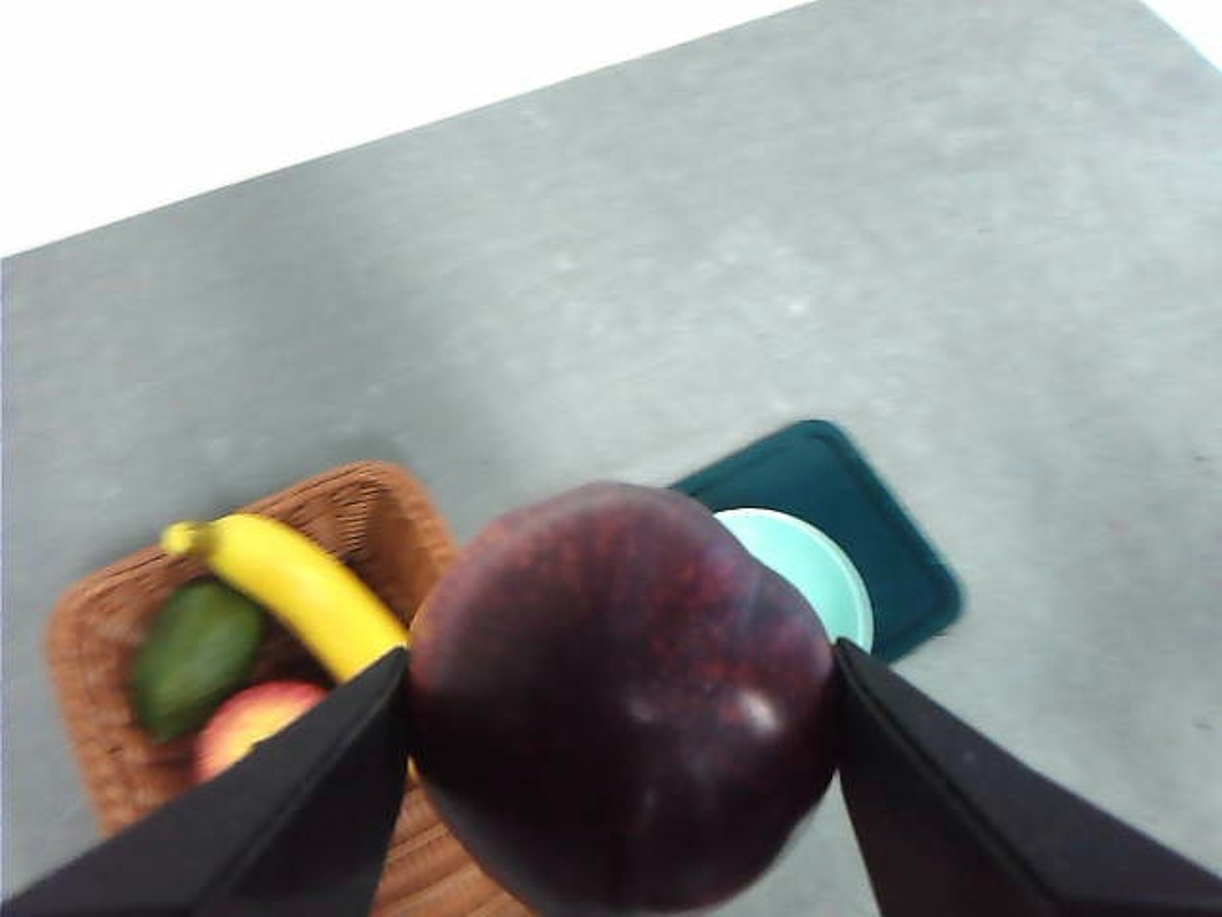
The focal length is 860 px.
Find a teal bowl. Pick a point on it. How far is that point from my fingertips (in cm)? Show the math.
Where the fingertips would meet: pixel (632, 668), depth ≈ 12.3 cm
Teal bowl: pixel (812, 575), depth ≈ 51.2 cm
Ahead = object depth − fingertip depth = 51.2 − 12.3 = 38.9 cm
Right of the fingertips ≈ 10.9 cm
Down from the fingertips ≈ 3.9 cm
Total distance = √(ahead² + right² + down²) = √(38.9² + 10.9² + 3.9²) = 40.6 cm
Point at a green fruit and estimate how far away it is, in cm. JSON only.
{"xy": [193, 652], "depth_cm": 42.7}
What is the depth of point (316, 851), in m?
0.09
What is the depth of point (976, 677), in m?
0.54
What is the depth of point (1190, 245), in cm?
72.5
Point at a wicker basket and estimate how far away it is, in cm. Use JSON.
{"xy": [373, 505], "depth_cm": 48.9}
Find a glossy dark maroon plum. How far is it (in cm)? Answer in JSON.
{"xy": [621, 698], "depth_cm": 9.8}
